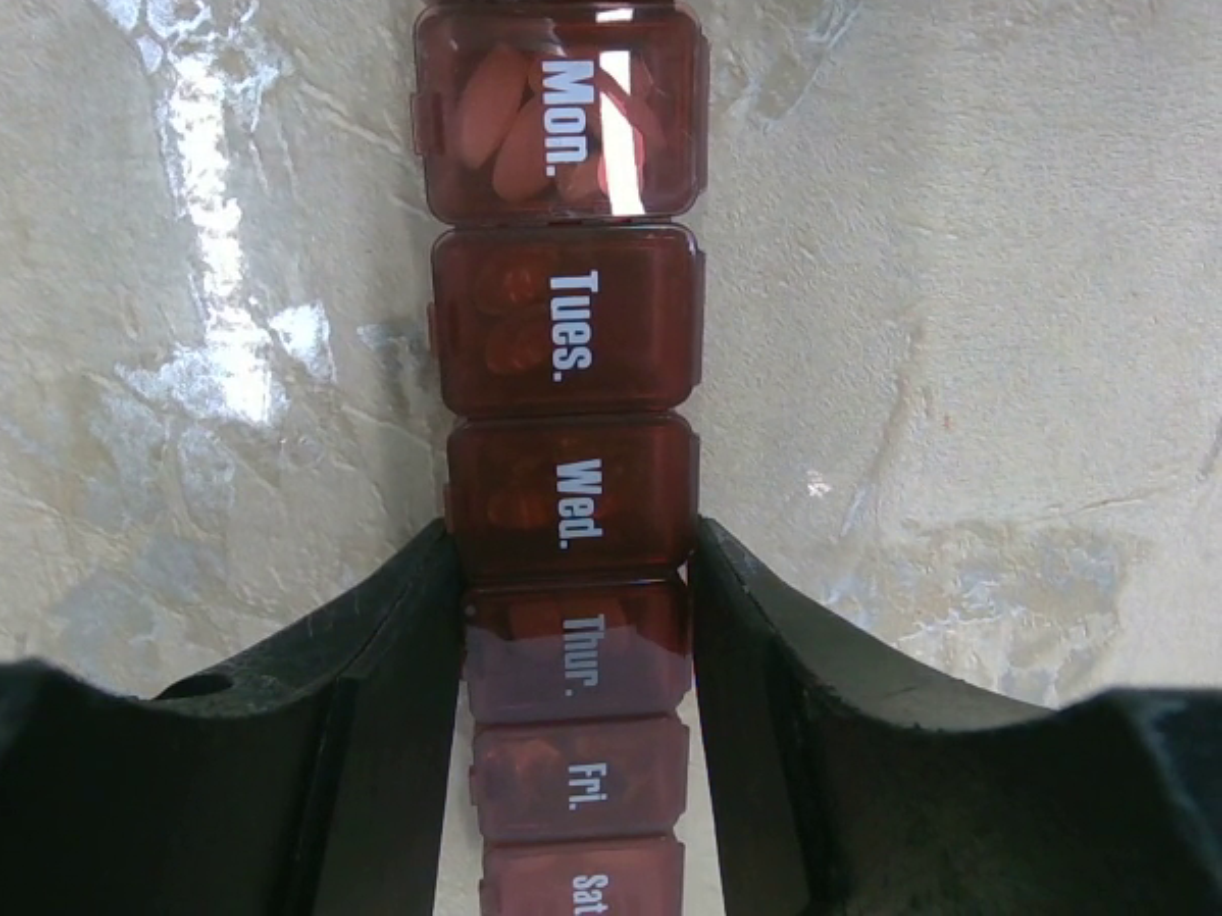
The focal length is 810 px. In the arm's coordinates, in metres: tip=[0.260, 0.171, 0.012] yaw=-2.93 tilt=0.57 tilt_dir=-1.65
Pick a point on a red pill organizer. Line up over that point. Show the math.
Red pill organizer: pixel (557, 111)
Where the gripper would land: (577, 535)
Gap right in the picture ≈ -0.006 m
Gap up in the picture ≈ 0.073 m
Picture right, in the arm's axes = (cos(yaw), sin(yaw)) = (cos(-2.93), sin(-2.93)) = (-0.978, -0.210)
Picture up, in the arm's axes = (-sin(yaw), cos(yaw)) = (0.210, -0.978)
Move = gap right × picture right + gap up × picture up = -0.006 × (-0.978, -0.210) + 0.073 × (0.210, -0.978) = (0.021, -0.070) m
New position = tip + move = (0.260, 0.171) + (0.021, -0.070) = (0.281, 0.101) m
Length of the move = √(0.021² + (-0.070)²) = 0.073 m
Lined up before the move (within 0.02 m)? 0.073 ≥ 0.02, so no
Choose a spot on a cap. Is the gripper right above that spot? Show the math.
Cap: pixel (576, 496)
Where the gripper would land: (577, 535)
Gap right in the picture ≈ -0.003 m
Gap up in the picture ≈ 0.016 m
Picture right, in the arm's axes = (cos(yaw), sin(yaw)) = (cos(-2.93), sin(-2.93)) = (-0.978, -0.210)
Picture up, in the arm's axes = (-sin(yaw), cos(yaw)) = (0.210, -0.978)
Move = gap right × picture right + gap up × picture up = -0.003 × (-0.978, -0.210) + 0.016 × (0.210, -0.978) = (0.006, -0.015) m
New position = tip + move = (0.260, 0.171) + (0.006, -0.015) = (0.266, 0.156) m
Length of the move = √(0.006² + (-0.015)²) = 0.016 m
Lined up (within 0.02 m)? 0.016 < 0.02, so yes
